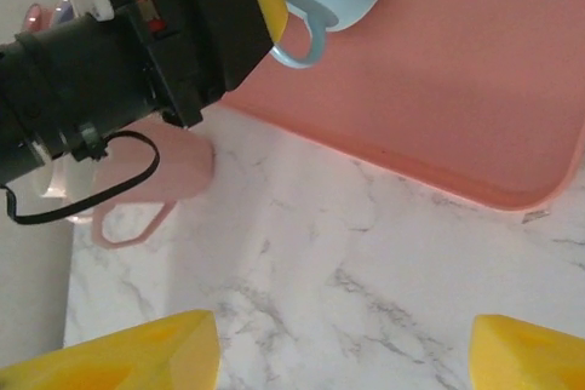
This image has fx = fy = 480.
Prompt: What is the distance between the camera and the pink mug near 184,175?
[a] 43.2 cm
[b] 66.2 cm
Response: a

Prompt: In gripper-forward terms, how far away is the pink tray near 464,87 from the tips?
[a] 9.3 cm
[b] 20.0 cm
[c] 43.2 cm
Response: b

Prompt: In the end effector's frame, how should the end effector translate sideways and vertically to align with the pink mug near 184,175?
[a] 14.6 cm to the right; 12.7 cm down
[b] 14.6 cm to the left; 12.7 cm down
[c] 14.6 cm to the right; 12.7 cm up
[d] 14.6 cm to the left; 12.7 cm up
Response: b

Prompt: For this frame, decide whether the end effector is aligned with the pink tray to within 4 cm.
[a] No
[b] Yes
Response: a

